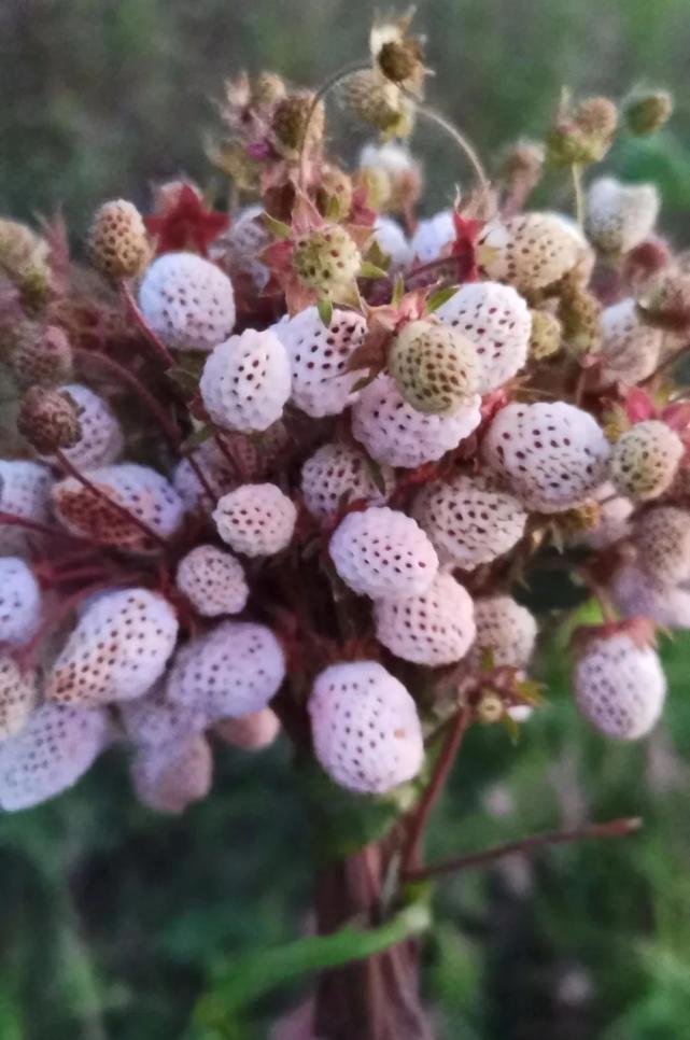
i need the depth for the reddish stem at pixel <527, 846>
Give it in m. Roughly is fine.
Estimated at 0.17 metres.

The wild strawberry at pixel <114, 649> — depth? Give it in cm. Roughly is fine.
Somewhere near 14 centimetres.

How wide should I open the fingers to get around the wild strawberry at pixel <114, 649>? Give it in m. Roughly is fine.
Around 0.01 metres, I'd say.

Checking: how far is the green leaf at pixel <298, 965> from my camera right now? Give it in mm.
Maybe 164 millimetres.

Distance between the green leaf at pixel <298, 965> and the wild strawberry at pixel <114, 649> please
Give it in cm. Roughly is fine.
It comes to 5 centimetres.

